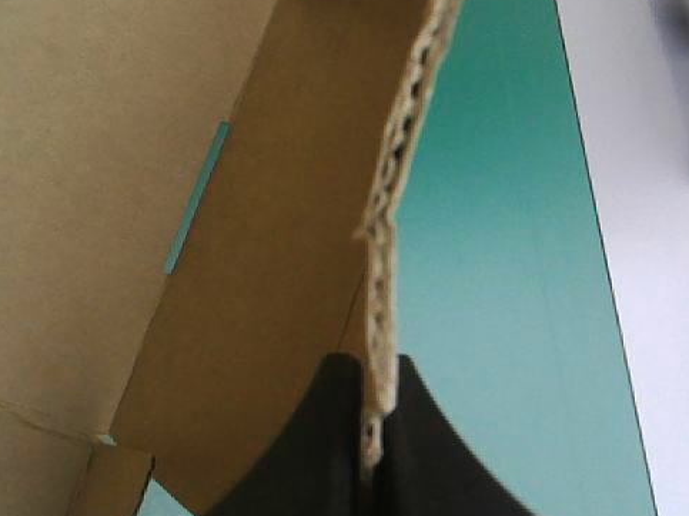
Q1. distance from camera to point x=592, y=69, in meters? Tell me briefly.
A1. The z-distance from the camera to point x=592, y=69 is 1.402 m.

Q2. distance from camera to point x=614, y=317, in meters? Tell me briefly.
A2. The z-distance from the camera to point x=614, y=317 is 0.429 m.

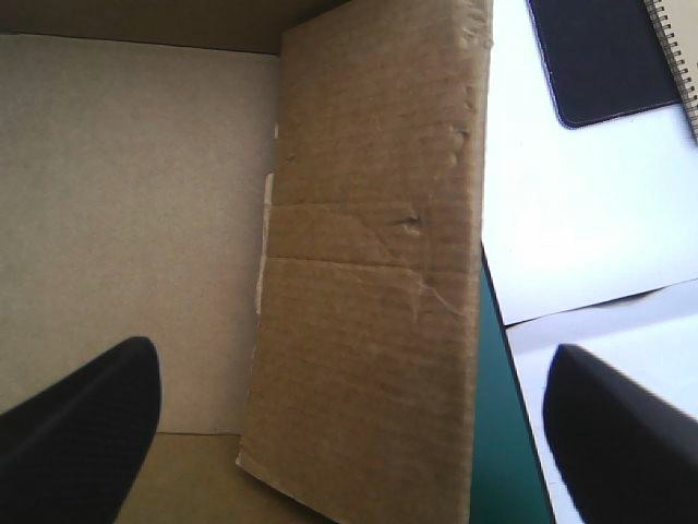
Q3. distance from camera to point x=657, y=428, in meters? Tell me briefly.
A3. The z-distance from the camera to point x=657, y=428 is 0.085 m.

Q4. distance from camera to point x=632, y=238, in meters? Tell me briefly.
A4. The z-distance from the camera to point x=632, y=238 is 0.290 m.

